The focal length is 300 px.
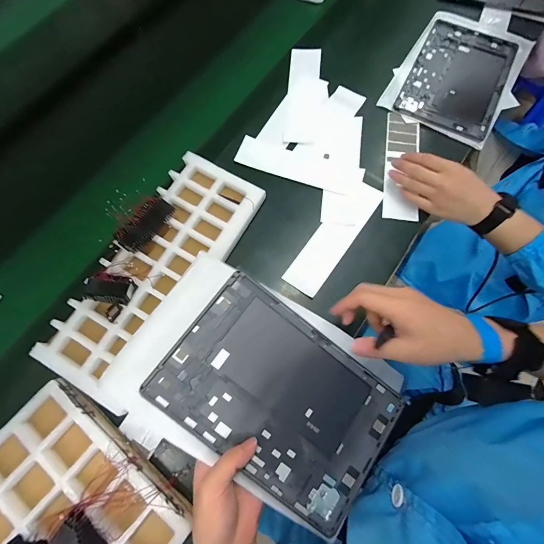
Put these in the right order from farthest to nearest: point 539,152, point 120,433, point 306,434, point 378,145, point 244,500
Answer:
point 539,152 → point 378,145 → point 120,433 → point 306,434 → point 244,500

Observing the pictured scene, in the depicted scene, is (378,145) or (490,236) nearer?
(490,236)

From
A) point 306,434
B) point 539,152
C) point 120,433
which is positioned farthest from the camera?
point 539,152

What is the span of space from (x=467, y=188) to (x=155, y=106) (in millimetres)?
647

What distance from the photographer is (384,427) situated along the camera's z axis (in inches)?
13.97

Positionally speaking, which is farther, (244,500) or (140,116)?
(140,116)

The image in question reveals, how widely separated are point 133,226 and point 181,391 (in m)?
0.25

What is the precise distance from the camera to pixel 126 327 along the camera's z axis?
0.42 meters

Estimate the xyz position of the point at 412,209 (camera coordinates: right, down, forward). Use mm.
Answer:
(224, -100, 486)

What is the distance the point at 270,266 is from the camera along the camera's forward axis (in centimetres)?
46.7

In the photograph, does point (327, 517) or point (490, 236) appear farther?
point (490, 236)

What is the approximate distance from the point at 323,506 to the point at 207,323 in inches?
9.20

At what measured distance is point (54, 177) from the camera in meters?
0.64

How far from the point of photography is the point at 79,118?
2.161 ft

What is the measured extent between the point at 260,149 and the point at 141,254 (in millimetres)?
265

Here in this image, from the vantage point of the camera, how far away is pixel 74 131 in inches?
25.81

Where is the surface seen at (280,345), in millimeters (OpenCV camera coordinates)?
(10, 86, 353)

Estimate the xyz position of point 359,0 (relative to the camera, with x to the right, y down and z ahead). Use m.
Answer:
(0.183, -0.569, 0.639)

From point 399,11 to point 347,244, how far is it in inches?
21.60

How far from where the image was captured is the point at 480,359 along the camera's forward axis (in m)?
0.31

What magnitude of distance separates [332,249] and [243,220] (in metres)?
0.14

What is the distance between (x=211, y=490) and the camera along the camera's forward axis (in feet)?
0.94

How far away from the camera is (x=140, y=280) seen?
0.45 m
